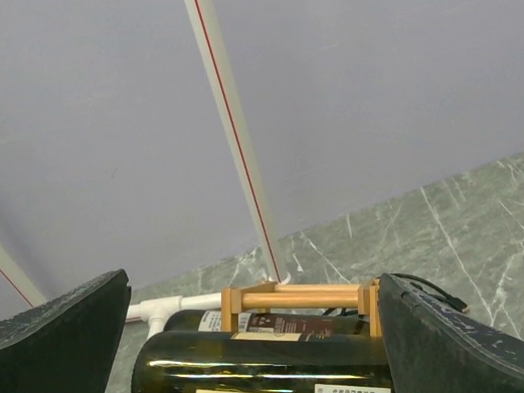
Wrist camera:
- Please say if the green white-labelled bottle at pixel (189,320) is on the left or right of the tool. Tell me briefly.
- Left, no doubt.
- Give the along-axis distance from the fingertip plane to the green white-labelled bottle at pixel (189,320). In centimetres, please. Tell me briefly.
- 11.3 centimeters forward.
